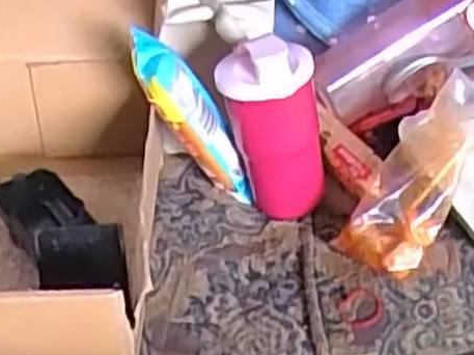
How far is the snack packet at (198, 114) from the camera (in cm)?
62.9
